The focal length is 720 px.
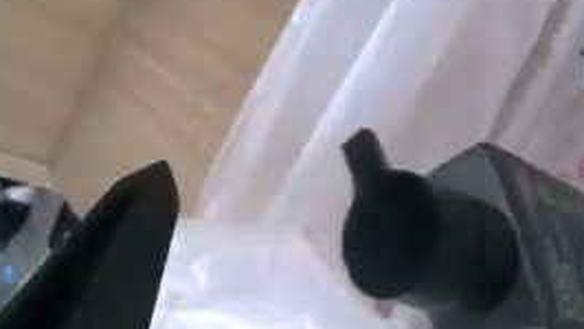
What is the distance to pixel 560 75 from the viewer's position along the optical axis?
28.4cm

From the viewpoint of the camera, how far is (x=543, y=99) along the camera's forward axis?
28.9cm

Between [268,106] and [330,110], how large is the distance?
25mm

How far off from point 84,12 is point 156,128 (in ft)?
0.53

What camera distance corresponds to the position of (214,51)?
474 millimetres

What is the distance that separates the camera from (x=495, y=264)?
0.522ft

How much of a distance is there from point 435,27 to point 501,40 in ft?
0.10

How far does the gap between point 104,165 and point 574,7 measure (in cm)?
35.0

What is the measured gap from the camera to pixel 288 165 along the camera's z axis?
0.29 metres

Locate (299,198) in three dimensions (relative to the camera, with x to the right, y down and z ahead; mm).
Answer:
(4, 14, 290)

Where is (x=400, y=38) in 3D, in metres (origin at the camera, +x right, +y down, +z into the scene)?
(0.042, -0.048, 0.276)

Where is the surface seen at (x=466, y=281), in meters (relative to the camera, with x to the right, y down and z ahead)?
(0.040, 0.026, 0.157)

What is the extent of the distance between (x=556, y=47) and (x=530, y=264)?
15.3cm

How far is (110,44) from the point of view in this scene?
579 millimetres

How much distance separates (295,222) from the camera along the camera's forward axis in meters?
0.29

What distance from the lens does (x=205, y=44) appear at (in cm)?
48.5

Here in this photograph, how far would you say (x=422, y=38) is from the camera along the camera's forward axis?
278 mm
